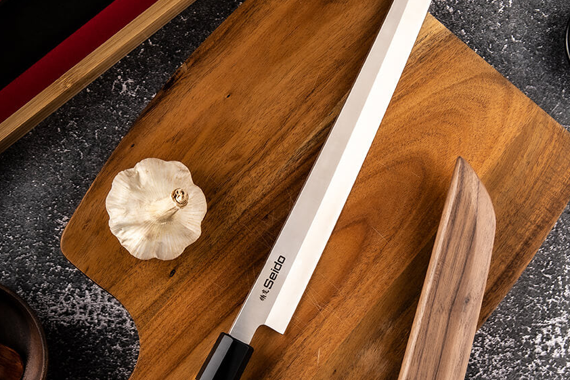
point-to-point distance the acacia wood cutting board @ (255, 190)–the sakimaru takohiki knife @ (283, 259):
5.3 centimetres
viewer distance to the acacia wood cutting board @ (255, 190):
50.7 centimetres
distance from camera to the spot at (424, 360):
48.8 centimetres
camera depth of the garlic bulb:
47.6 centimetres
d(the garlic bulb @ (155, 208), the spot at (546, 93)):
30.6 centimetres
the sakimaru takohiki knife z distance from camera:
48.5 centimetres
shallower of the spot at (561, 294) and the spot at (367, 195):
the spot at (367, 195)
